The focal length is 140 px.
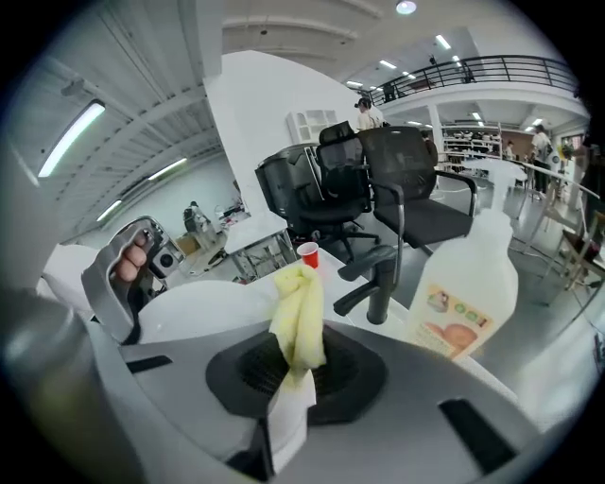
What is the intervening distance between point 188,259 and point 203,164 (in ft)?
9.38

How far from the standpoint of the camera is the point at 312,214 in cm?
115.6

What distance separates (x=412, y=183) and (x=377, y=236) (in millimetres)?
582

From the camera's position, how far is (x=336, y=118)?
7.676 ft

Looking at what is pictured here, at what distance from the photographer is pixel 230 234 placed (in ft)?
3.96

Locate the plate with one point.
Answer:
(193, 308)

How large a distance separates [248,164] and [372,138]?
1.40m

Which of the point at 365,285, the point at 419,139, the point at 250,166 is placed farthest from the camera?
the point at 250,166

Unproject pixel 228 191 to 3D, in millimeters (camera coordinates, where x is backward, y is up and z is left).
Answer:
(-3974, 1765, 2317)

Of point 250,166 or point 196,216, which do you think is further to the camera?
point 196,216

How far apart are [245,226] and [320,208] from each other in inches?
28.45

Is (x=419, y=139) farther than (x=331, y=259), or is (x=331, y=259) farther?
(x=419, y=139)

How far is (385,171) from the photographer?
75.9 cm

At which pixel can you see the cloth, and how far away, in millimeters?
(299, 321), 81 millimeters

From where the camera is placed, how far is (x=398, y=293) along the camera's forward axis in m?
0.84

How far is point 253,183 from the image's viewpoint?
5.259ft

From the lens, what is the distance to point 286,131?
214.1cm

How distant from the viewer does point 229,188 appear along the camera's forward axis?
3.96 metres

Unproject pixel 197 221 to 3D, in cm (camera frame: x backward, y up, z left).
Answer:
(-352.4, 76.2, 303.9)
